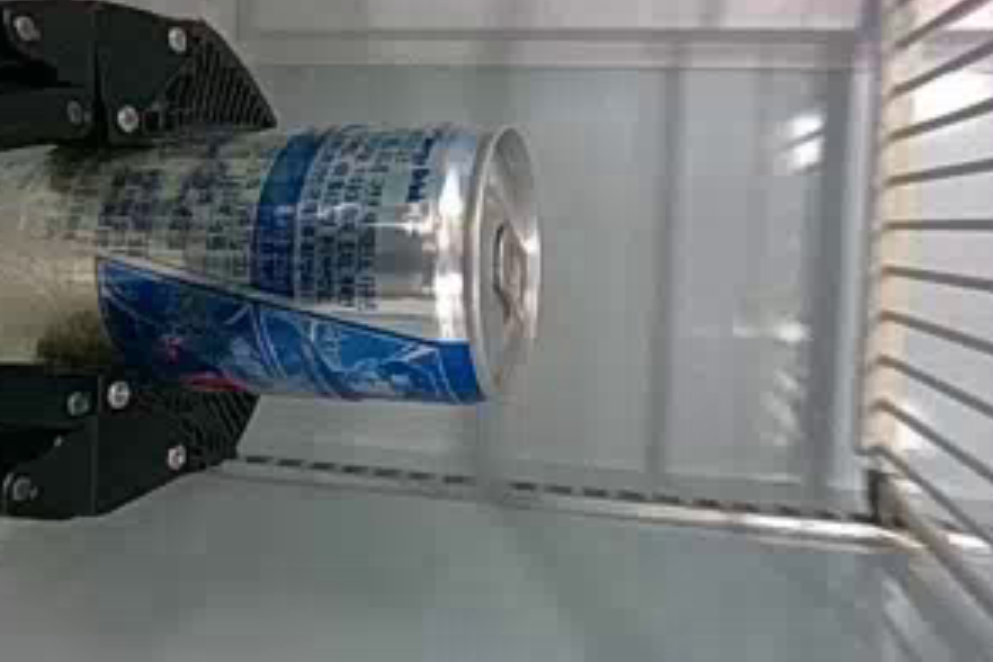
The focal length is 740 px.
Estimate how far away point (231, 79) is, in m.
0.164
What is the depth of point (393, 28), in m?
0.317
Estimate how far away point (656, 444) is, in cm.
31.1
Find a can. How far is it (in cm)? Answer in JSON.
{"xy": [265, 265], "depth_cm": 12.5}
